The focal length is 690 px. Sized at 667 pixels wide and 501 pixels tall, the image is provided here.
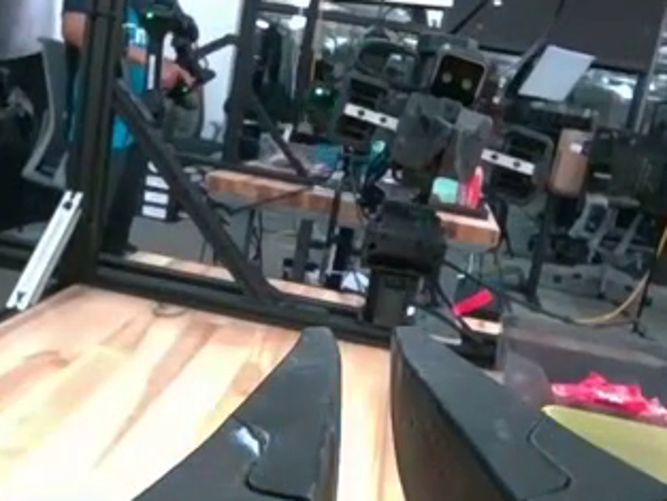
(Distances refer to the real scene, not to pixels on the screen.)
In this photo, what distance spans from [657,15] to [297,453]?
442.0cm

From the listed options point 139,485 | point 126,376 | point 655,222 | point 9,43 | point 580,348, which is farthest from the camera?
point 655,222

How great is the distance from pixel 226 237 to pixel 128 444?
33.2cm

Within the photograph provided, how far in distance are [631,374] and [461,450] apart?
26.58 inches

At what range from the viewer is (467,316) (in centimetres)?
82.4

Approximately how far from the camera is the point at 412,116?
0.58 m

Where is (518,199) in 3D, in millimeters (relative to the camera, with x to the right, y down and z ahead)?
(164, -45, 619)

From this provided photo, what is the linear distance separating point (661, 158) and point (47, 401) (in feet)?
11.34

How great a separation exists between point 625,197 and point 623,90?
33.31 inches

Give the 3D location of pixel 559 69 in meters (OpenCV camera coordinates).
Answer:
(1.043, -0.838, 3.232)

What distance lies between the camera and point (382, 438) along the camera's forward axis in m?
0.56

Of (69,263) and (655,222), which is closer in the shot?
(69,263)

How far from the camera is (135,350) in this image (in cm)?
64.5

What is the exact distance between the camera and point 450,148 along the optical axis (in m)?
0.55

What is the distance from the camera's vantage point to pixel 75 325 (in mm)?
678

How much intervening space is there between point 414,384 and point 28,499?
390 millimetres

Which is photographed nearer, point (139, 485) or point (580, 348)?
point (139, 485)

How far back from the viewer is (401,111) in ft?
1.96

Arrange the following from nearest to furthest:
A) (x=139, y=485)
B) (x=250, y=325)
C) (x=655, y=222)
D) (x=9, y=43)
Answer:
(x=139, y=485)
(x=250, y=325)
(x=9, y=43)
(x=655, y=222)

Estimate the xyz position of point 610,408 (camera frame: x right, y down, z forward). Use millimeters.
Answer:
(234, 133, 592)

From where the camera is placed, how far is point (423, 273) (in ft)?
2.48

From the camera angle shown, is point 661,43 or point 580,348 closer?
point 580,348

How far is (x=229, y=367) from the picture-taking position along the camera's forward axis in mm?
643
